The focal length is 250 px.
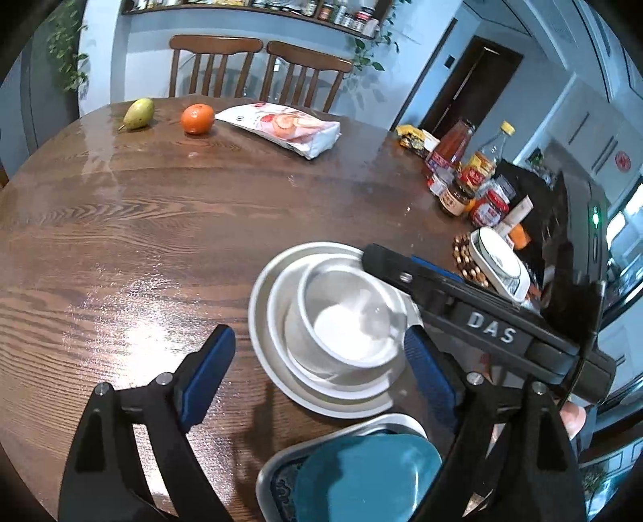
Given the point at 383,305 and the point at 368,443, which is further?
the point at 383,305

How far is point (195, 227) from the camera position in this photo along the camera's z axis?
0.240m

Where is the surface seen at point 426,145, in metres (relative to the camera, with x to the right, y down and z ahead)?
(0.285, -0.323, 0.584)

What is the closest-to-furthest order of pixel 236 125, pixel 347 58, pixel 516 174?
pixel 236 125
pixel 516 174
pixel 347 58

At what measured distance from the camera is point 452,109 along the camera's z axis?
261.0cm

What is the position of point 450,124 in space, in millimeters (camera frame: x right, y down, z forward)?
(1758, -1899, 2688)

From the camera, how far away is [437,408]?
2.92 inches

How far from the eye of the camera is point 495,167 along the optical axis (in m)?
0.440

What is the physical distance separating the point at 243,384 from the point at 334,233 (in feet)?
0.672

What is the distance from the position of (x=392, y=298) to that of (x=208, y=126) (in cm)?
38.8

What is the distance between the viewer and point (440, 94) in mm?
2542

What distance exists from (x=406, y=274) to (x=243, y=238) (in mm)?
186

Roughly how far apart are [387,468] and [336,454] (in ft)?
0.134

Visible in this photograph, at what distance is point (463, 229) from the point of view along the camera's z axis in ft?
1.489

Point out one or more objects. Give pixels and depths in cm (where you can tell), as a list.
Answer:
- patterned metal tray (277, 470): 12.7 cm
- teal bowl (362, 478)

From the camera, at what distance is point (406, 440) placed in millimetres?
143

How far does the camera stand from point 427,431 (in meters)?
0.189

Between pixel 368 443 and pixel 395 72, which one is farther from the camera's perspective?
pixel 395 72
